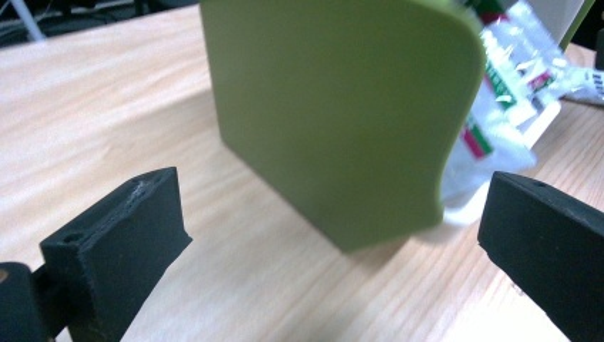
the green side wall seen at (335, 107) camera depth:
12 cm
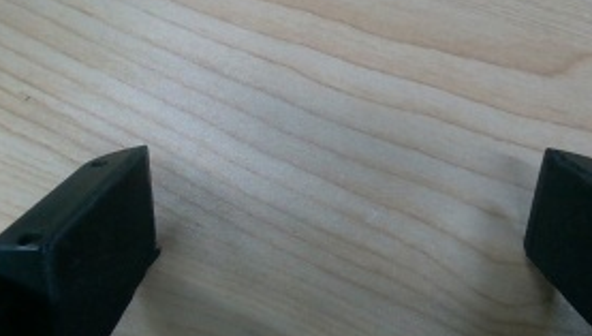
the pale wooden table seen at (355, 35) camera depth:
13 cm
